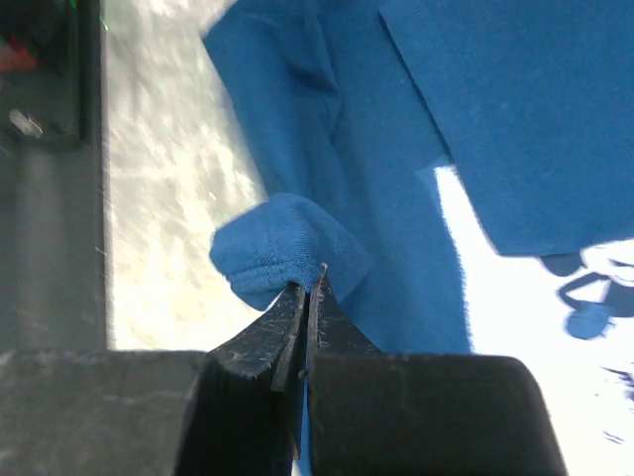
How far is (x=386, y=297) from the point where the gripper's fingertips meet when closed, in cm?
8.6

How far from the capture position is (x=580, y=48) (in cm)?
20.2

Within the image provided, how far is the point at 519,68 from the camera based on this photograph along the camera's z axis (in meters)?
0.21

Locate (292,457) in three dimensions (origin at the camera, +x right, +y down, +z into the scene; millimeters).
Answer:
(-7, 45, 79)

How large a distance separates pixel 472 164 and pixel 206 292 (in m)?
0.18

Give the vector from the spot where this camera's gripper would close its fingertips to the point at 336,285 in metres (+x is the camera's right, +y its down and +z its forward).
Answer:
(0.010, 0.002, 0.010)

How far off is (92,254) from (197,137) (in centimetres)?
11.0

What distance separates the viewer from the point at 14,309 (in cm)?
27.8

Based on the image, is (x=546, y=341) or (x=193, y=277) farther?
(x=193, y=277)

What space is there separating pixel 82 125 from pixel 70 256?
0.09 metres

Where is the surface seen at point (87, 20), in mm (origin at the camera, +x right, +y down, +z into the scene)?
(-166, -151, 270)

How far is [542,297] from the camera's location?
20.8 cm

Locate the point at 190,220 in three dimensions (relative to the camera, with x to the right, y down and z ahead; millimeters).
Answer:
(-88, -10, 254)

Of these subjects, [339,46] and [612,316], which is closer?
[612,316]

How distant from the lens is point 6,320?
0.28m

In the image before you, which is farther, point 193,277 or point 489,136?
point 193,277

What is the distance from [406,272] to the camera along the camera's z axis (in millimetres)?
222

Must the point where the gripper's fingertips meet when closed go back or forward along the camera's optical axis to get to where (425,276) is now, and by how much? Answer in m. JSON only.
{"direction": "forward", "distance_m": 0.071}

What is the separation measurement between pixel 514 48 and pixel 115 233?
272mm

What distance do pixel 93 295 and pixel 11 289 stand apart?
67 mm

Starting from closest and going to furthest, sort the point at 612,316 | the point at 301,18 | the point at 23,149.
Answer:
the point at 612,316 < the point at 301,18 < the point at 23,149

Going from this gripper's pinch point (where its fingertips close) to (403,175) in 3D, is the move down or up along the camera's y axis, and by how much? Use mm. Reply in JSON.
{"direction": "up", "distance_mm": 53}

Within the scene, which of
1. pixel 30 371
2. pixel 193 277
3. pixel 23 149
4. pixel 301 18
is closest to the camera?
pixel 30 371

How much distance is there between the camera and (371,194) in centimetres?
22.7

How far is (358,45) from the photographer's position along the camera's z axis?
0.23m

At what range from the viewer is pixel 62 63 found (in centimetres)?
26.3

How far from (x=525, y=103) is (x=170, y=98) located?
21.7 cm
